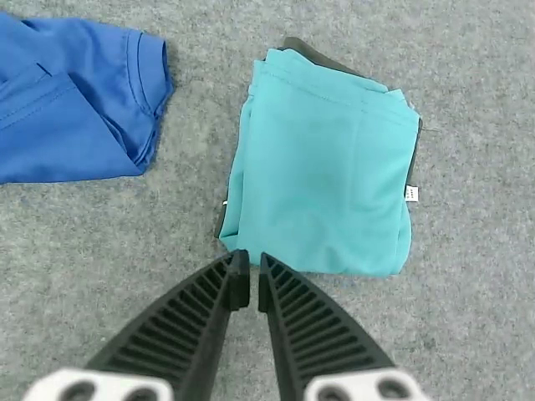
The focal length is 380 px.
I need the width of the teal shirt at <325, 176>. A rough figure will do.
141 millimeters
Work out how far the teal shirt at <325, 176> is from the camera's viewpoint. A rough figure will do.
303 millimeters
